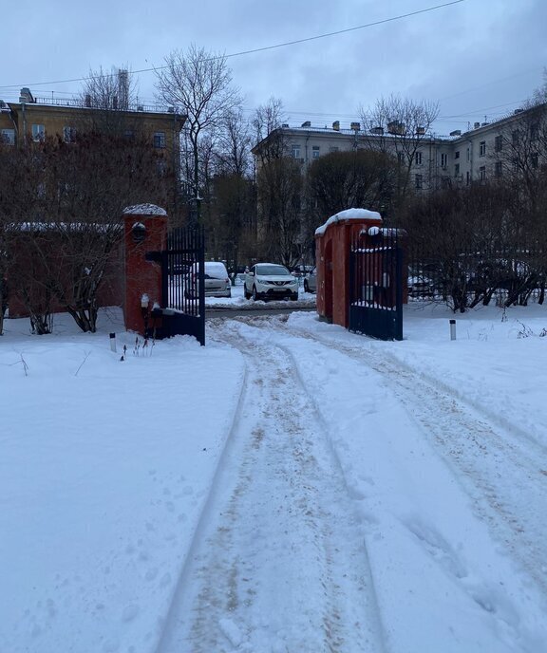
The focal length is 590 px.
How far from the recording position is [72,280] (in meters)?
10.9

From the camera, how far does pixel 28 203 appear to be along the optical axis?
1022 centimetres

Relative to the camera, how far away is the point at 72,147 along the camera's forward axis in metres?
11.1

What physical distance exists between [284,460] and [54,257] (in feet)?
24.1

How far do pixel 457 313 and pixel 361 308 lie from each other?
4118mm

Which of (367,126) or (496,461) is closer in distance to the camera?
(496,461)

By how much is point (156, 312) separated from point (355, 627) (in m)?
9.22

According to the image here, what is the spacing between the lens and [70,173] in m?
10.6

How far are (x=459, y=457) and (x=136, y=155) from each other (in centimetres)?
959

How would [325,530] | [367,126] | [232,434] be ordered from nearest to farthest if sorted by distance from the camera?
[325,530] → [232,434] → [367,126]

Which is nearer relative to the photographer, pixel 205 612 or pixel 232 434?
pixel 205 612

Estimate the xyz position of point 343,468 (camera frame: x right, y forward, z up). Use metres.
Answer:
(0.57, 4.80, -1.16)

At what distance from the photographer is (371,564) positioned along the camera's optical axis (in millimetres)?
3318

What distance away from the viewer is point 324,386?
7.77 meters

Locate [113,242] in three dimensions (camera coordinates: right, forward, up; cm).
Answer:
(-300, 1105, 158)

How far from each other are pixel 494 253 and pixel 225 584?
1348 cm

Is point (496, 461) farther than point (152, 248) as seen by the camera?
No

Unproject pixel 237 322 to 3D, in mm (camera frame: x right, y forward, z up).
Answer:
(-1006, 16641, 121)

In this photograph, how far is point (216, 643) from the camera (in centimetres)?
270

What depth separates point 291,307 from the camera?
22453mm

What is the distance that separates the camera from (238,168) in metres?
46.1

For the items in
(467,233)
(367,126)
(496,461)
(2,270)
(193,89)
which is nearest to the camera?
(496,461)

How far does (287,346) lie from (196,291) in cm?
204
